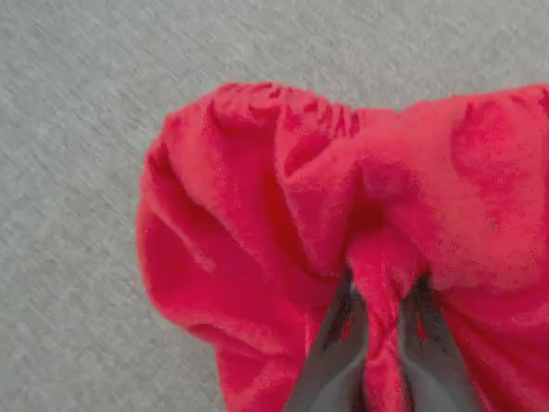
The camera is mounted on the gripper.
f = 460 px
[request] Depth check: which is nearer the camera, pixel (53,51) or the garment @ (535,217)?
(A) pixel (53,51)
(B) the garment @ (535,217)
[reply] B
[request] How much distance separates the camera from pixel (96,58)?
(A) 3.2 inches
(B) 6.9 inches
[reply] B
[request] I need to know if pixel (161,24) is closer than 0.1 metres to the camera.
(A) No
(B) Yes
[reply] A
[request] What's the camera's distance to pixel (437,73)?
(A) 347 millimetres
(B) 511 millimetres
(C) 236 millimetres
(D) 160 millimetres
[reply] D
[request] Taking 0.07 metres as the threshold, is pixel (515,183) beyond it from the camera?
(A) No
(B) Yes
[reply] B
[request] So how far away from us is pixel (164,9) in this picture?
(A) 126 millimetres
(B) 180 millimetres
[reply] B
